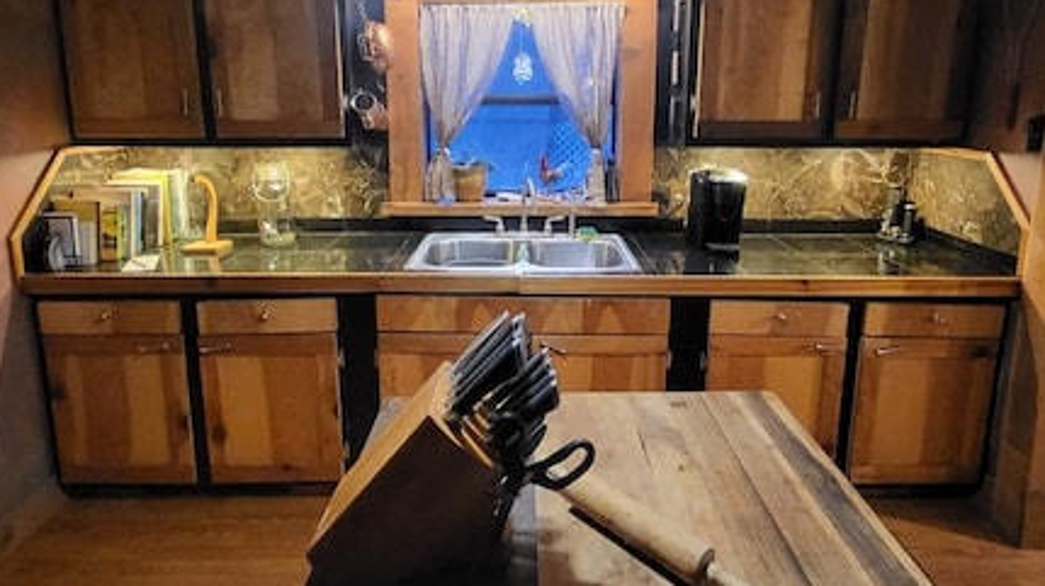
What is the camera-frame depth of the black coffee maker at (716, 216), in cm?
256.6
